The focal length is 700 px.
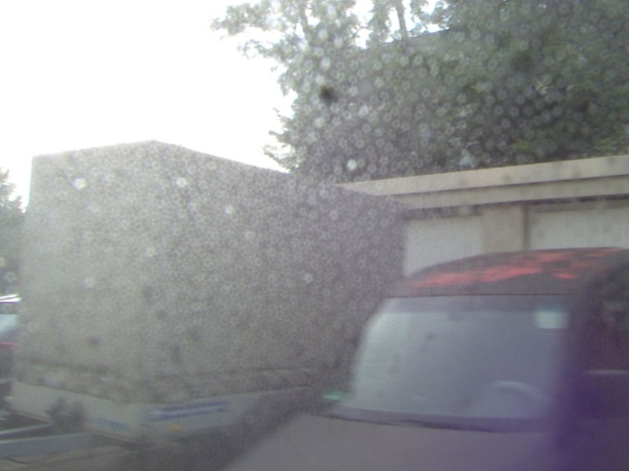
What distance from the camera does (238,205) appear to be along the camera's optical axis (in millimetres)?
5362

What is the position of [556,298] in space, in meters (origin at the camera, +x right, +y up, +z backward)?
(1.27, -0.32, -3.53)

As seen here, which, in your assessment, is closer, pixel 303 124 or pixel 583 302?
pixel 583 302

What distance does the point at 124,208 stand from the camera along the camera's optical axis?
501cm

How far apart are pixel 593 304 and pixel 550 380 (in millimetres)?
622

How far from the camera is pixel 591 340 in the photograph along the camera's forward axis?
11.0ft

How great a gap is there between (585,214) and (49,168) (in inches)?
209

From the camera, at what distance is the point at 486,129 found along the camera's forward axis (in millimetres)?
17980

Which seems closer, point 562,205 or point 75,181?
point 75,181

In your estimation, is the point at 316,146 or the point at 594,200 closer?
the point at 594,200

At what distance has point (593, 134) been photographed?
16581 mm

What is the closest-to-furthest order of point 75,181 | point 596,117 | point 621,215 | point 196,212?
1. point 196,212
2. point 75,181
3. point 621,215
4. point 596,117

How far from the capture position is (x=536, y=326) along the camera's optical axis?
6020mm

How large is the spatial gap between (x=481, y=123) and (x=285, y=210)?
13772 mm

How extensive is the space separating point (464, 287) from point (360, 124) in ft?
48.0

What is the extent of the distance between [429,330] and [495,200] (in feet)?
12.2

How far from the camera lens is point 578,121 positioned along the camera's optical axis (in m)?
16.1

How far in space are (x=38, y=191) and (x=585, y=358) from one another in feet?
14.2

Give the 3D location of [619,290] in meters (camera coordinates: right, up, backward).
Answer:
(1.78, -0.31, -3.89)

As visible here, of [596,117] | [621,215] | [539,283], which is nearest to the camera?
[539,283]

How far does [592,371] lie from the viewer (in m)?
3.38

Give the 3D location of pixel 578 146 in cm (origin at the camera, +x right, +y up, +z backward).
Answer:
(630, 206, -1616)

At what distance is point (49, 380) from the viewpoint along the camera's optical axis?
5361mm
